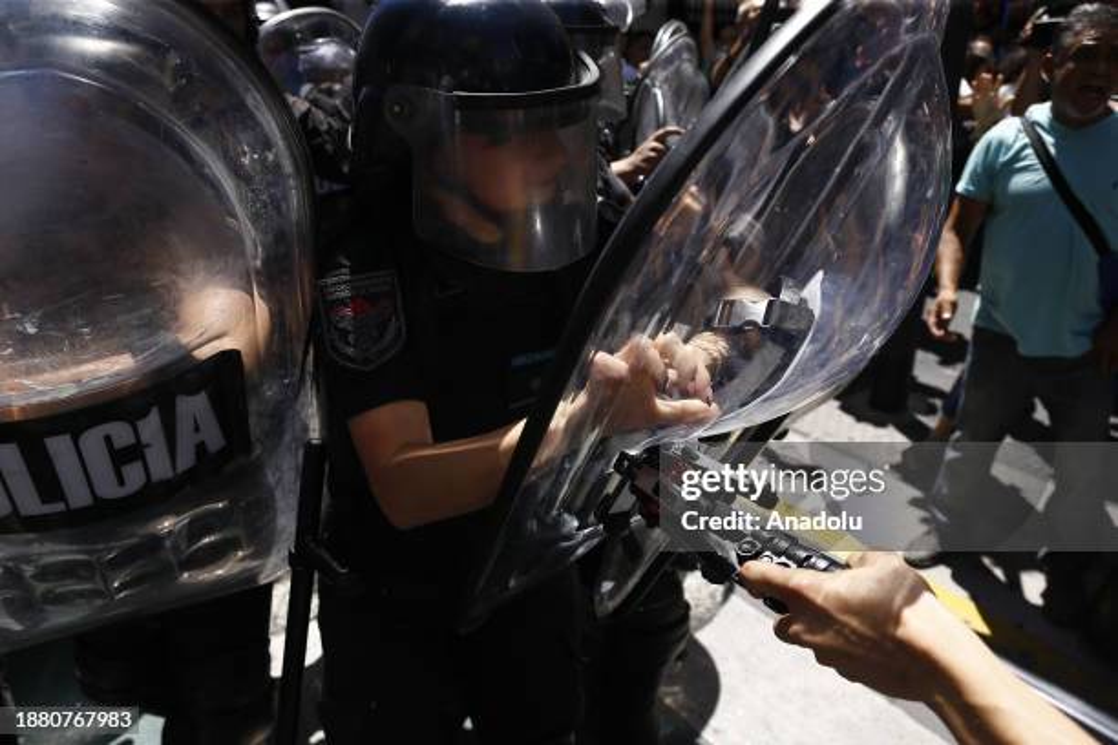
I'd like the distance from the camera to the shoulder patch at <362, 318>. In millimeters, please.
1236 mm from the camera.
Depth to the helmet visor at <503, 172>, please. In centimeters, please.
Close to 125.0 cm.
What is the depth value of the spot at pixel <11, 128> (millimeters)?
Roughly 1060 mm.
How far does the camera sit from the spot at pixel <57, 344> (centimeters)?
It's roughly 111.0 cm from the lens.
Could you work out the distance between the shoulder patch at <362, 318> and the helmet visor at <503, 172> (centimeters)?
That's roughly 23.2 cm.
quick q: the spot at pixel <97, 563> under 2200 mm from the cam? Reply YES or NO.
YES
